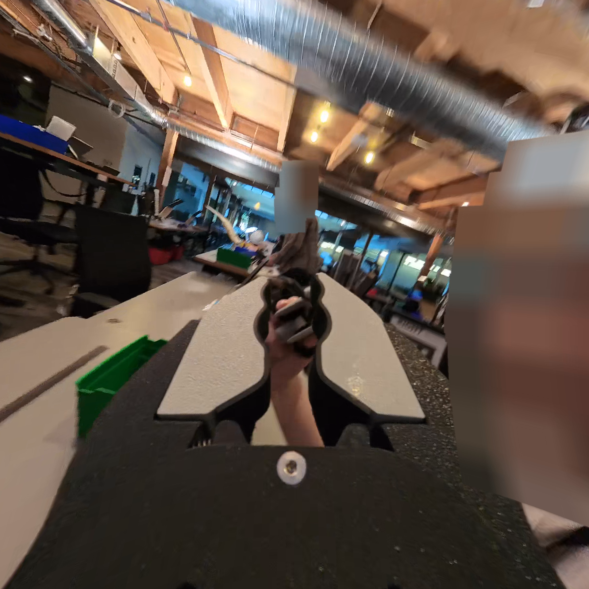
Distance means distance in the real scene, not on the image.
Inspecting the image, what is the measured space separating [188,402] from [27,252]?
172.37 inches

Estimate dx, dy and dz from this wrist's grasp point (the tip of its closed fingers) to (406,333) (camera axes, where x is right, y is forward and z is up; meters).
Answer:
(0.378, 0.690, -0.140)

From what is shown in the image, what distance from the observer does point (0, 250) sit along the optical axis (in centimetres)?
279.2

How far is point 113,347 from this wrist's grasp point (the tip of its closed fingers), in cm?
72.0

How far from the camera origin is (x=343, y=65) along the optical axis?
1.982 metres

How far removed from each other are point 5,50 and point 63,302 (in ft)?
19.746

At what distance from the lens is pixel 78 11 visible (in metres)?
3.555

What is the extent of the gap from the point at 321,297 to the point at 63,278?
3528 mm

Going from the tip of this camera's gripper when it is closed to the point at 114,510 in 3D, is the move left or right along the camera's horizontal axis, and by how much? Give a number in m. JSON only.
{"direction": "left", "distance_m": 0.031}

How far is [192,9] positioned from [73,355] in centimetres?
275.0

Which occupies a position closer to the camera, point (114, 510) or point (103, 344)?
point (114, 510)

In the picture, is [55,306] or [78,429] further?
[55,306]

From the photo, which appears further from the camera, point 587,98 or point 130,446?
point 587,98

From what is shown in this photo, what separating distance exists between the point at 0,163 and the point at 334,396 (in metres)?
3.039

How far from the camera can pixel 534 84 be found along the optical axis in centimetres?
192.0

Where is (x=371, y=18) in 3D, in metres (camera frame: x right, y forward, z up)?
(0.754, 2.405, 2.683)

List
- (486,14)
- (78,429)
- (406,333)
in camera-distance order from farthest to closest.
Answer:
(486,14) → (406,333) → (78,429)

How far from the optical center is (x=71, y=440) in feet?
1.290

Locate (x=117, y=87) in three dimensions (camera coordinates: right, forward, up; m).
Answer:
(-2.888, 4.022, 3.372)

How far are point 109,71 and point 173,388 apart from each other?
18.376 ft

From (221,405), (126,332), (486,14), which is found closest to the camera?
(221,405)

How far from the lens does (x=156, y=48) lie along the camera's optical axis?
4090 mm

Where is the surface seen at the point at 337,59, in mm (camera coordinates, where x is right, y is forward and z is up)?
(338, 1950, 1858)

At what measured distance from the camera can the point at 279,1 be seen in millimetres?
1744

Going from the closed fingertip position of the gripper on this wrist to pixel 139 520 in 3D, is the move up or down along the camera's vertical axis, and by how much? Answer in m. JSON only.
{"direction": "down", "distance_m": 0.047}

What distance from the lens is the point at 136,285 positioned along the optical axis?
1.497 metres

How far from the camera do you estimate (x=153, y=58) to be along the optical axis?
421.7cm
